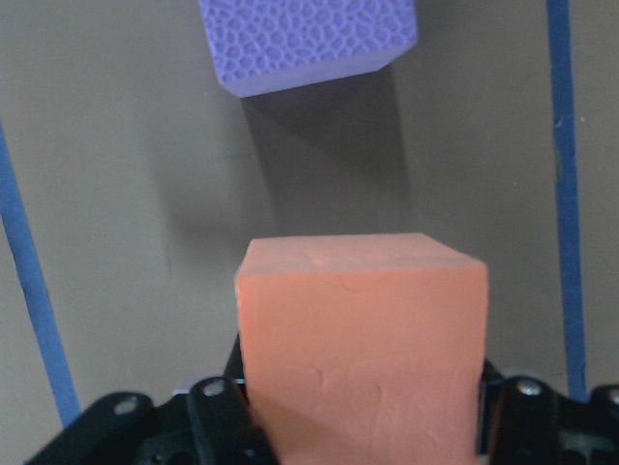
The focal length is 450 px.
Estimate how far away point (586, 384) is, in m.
0.227
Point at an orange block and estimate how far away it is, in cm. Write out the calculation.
Pixel: (362, 328)
Opposite edges: (242, 349), (484, 349)
Apparent span = 484 − 242 = 242 px
Actual span ≈ 6.1 cm
Depth = focal length × actual span ÷ apparent span = 450 × 6.1 ÷ 242 = 11.3 cm
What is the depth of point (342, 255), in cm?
13.5
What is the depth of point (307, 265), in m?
0.120
